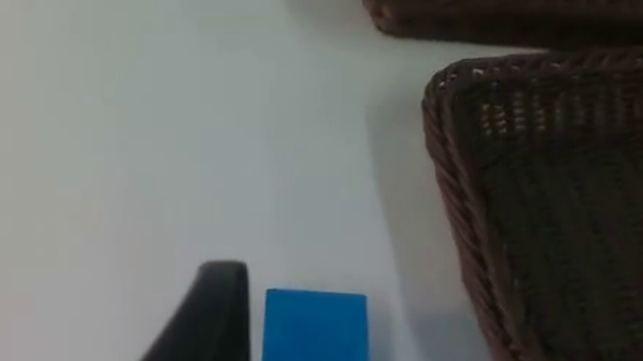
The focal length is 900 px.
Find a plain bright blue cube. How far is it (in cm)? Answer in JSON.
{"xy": [314, 329], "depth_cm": 42.4}
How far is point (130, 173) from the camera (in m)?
0.53
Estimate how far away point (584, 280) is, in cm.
48.0
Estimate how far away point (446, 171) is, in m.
0.46
